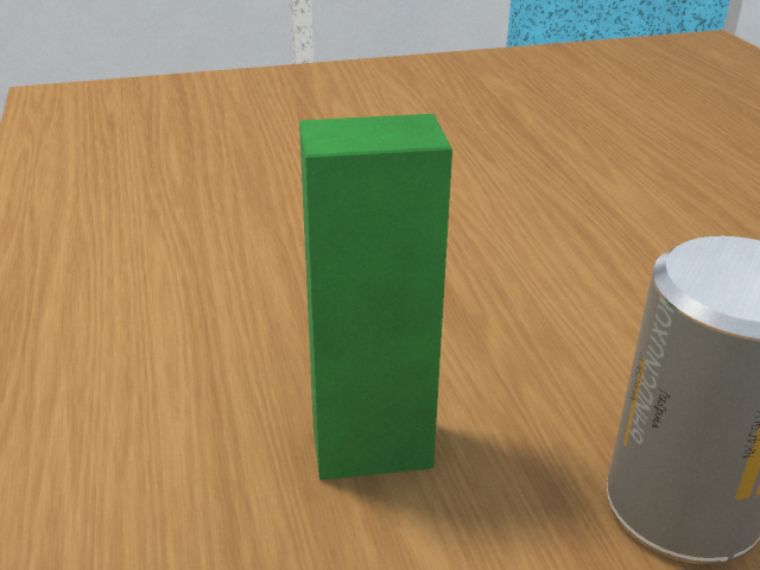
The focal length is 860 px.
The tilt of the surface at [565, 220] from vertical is 90°.
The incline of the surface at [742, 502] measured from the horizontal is 90°.
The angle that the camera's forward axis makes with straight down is 56°.
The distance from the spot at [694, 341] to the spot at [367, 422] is 14.3 cm.
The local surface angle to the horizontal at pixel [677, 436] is 90°.
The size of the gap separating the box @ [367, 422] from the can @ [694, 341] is 7.7 cm.
